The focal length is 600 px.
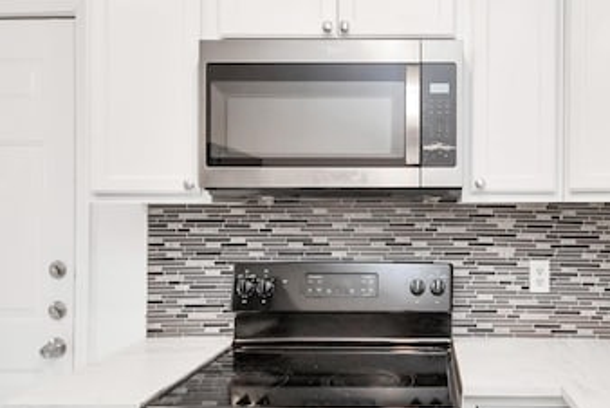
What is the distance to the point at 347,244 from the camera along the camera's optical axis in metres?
2.10

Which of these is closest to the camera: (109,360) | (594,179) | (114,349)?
(594,179)

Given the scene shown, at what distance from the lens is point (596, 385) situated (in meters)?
1.45

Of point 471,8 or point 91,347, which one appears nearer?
point 471,8

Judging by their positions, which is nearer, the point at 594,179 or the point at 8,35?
the point at 594,179

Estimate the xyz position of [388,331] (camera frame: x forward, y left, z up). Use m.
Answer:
(2.01, -0.29, -0.43)

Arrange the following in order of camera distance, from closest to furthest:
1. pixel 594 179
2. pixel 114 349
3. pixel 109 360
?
pixel 594 179 → pixel 109 360 → pixel 114 349

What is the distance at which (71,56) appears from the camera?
2.34 metres

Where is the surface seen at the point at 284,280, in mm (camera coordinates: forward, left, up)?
(2084, 62, -260)

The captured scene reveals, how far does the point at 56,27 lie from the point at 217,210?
2.98 ft

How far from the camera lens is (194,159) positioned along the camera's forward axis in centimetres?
188

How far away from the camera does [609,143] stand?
1.59 m

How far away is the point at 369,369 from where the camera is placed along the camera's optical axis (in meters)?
1.83

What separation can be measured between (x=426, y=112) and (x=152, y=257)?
44.4 inches

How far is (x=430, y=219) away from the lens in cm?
205

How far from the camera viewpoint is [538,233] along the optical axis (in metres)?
1.99

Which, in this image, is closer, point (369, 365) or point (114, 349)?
point (369, 365)

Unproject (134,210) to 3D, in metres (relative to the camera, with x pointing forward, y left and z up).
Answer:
(2.26, 0.59, -0.02)

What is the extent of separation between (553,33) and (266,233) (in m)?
1.15

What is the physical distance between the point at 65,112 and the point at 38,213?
386 mm

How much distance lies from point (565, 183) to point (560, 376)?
0.55 metres

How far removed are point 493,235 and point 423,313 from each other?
0.36 meters

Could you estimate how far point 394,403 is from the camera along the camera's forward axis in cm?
149
